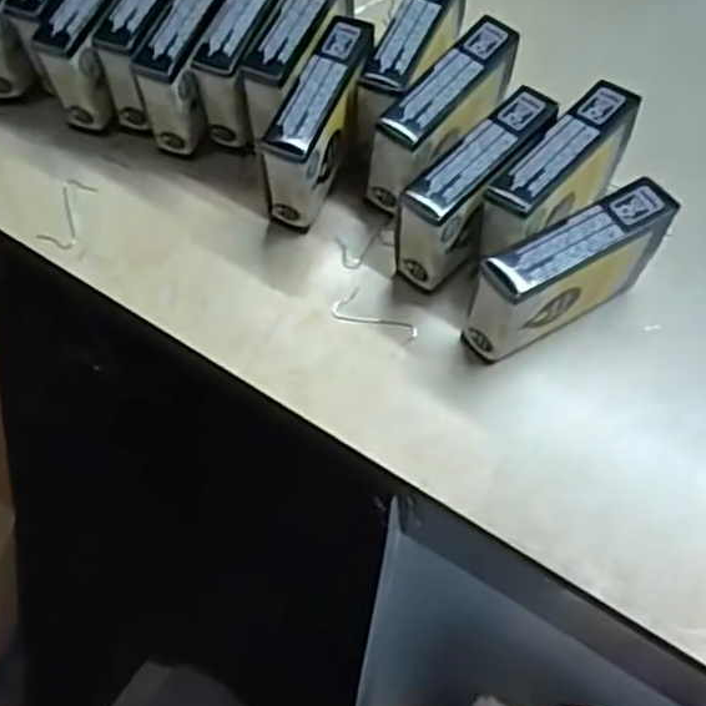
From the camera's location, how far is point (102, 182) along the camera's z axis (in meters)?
0.367

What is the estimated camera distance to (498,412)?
329mm

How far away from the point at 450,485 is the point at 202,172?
0.595ft

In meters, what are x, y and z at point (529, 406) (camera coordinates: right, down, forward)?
(0.070, 0.021, 0.330)

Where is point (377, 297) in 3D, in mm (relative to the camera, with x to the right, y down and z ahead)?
(10, -24, 349)

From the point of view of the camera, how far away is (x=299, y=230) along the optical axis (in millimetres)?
356

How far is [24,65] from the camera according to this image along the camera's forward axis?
0.362 m

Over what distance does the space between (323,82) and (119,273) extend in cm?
12.0

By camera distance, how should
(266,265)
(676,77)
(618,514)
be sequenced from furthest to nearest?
(676,77) > (266,265) > (618,514)

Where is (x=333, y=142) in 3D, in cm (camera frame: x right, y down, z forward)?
(-0.8, -8.8, 33.7)

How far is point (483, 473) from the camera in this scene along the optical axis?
0.318 metres

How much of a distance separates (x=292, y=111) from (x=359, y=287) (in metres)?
0.080

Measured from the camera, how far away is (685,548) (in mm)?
310

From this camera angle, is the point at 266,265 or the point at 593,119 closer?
the point at 593,119

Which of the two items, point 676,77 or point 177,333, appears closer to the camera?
point 177,333

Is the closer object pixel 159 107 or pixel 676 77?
pixel 159 107

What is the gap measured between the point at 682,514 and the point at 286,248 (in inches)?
7.49

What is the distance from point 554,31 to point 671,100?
0.227 feet

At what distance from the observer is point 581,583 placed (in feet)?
0.994

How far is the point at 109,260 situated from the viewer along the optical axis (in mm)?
350

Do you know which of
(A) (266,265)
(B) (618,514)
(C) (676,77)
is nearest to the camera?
(B) (618,514)

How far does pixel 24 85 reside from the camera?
0.372 meters

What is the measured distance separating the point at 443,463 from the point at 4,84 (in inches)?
10.54
